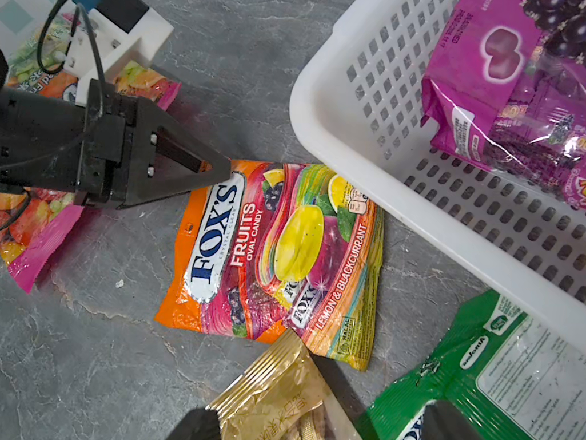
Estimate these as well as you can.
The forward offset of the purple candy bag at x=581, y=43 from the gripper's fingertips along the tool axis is 17.9 centimetres.
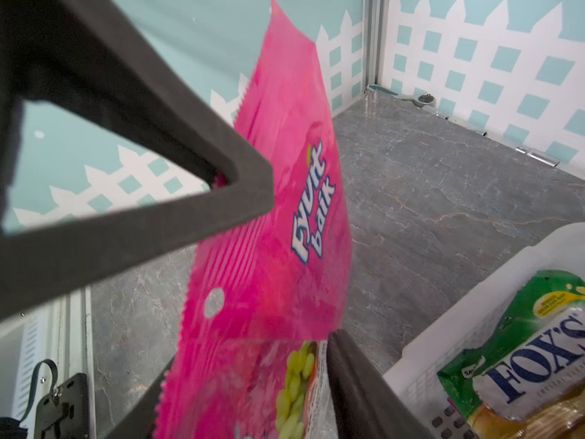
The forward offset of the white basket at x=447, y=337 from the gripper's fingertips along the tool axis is 7.1 centimetres.
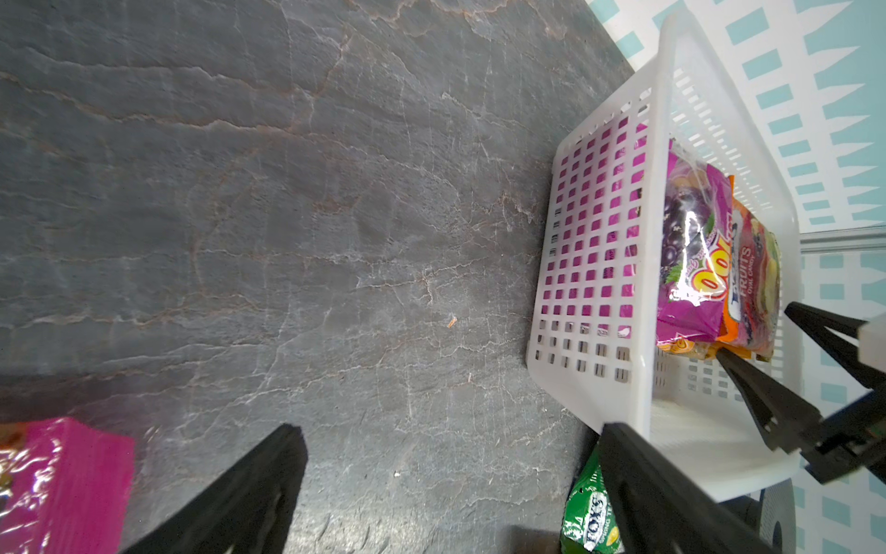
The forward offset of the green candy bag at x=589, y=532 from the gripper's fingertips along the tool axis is 8.0 centimetres.
